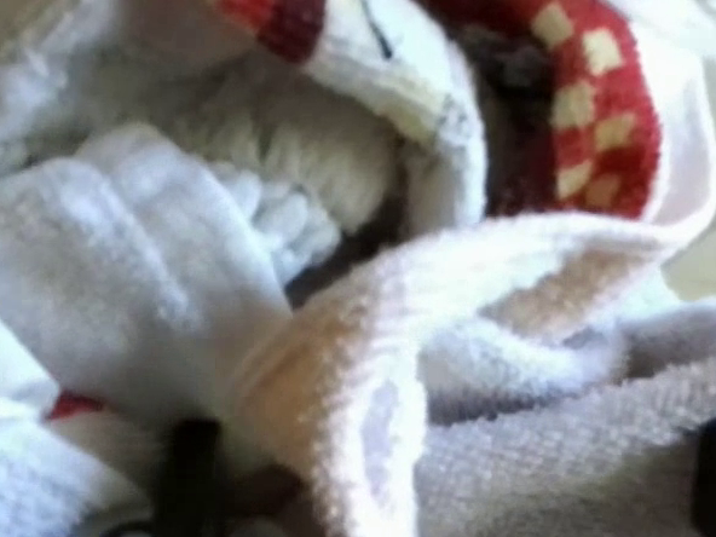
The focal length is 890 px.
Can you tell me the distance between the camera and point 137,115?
0.138 m

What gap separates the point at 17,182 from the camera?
128mm

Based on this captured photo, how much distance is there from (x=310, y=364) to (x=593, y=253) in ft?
0.156

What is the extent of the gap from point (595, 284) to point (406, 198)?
3.2 cm

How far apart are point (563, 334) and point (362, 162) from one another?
4.2 cm

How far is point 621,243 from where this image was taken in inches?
5.40

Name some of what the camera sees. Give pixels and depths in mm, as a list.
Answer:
- pale towel [559, 536]: 145 mm

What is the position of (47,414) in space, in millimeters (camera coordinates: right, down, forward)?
(-46, 22, 128)

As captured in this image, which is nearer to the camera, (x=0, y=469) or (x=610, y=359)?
(x=0, y=469)

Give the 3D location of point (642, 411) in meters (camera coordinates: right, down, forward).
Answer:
(0.045, 0.023, 0.143)

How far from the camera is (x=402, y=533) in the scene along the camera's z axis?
127mm

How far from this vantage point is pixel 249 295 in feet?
0.433

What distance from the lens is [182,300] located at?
0.131m

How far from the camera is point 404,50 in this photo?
0.131 meters

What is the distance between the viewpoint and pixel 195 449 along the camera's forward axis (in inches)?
5.45
